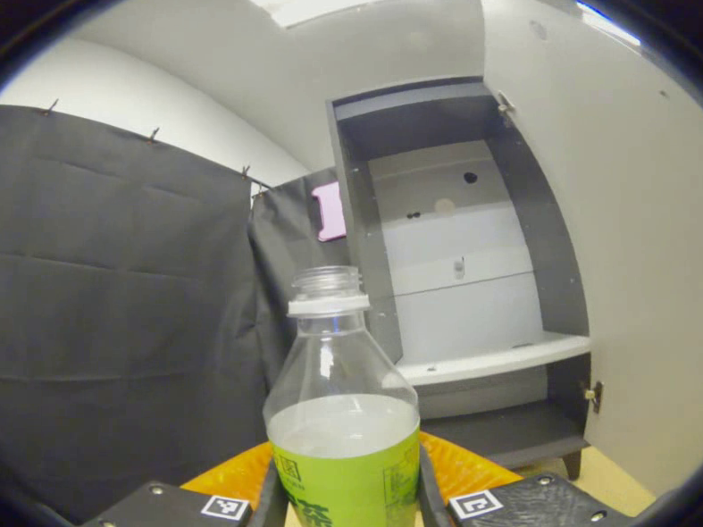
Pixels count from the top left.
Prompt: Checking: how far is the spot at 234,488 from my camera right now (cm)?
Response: around 7.2 centimetres

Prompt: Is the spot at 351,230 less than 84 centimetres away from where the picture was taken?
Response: yes

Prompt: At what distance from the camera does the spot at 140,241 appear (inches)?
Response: around 34.5 inches

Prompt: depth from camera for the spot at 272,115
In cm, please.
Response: around 253.1 centimetres

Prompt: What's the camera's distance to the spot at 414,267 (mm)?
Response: around 758 millimetres

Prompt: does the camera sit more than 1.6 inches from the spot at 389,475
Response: yes

